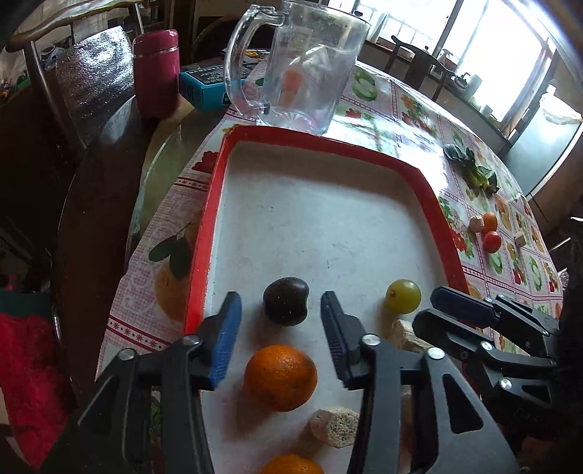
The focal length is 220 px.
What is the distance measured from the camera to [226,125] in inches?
8.82

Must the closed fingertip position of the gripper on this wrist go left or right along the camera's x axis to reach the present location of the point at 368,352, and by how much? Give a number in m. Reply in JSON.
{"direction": "right", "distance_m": 0.033}

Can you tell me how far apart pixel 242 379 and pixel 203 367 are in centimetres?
5.6

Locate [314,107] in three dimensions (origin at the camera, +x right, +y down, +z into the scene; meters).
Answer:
(0.034, -0.132, 0.196)

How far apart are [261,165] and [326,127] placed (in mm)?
99

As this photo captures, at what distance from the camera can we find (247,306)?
0.133 meters

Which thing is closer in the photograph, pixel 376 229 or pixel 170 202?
pixel 170 202

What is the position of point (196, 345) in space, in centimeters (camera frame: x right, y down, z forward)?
(-3.1, 3.9, 7.2)

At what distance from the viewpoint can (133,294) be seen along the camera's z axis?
0.120m

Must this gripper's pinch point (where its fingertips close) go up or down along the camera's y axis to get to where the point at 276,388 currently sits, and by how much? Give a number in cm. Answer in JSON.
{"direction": "down", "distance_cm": 3.2}

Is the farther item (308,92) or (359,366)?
(308,92)

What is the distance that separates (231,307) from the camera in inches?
4.07

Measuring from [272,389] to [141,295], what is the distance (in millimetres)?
98

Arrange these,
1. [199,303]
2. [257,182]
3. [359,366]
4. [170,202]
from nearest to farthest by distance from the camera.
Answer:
1. [359,366]
2. [199,303]
3. [170,202]
4. [257,182]

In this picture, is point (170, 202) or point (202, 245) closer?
point (202, 245)

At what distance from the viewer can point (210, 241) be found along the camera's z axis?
13.2 centimetres

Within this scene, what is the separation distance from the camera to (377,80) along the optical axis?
0.321 metres

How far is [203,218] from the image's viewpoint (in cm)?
12.2

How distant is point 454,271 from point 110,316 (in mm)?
276

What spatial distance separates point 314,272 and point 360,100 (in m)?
0.309

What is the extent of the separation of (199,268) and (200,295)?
0.047ft

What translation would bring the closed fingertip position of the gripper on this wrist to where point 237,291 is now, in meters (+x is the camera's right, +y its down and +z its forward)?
(-0.026, -0.003, 0.005)

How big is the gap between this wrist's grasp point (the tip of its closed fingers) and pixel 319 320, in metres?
0.032

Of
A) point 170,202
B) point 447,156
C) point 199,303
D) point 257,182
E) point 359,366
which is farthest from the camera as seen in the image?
point 447,156

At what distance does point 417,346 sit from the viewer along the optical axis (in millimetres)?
111

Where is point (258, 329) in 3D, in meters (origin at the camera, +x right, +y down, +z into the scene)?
(-0.013, 0.054, 0.127)

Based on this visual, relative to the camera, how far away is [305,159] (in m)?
0.199
